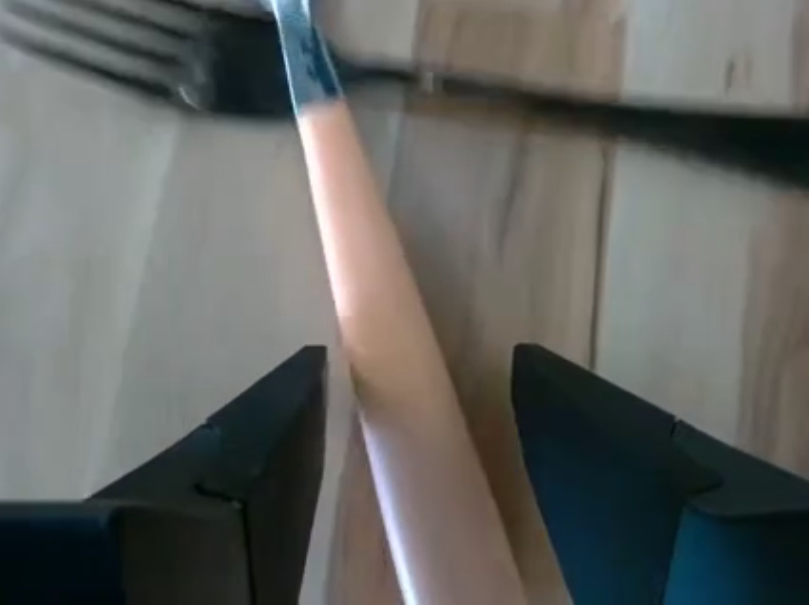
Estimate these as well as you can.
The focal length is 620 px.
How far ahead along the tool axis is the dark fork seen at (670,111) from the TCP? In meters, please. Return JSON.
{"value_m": 0.032}
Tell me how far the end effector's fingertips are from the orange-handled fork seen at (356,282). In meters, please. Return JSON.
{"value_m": 0.021}
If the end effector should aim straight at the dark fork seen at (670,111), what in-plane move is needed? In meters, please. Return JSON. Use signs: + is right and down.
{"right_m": 0.051, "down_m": -0.043}
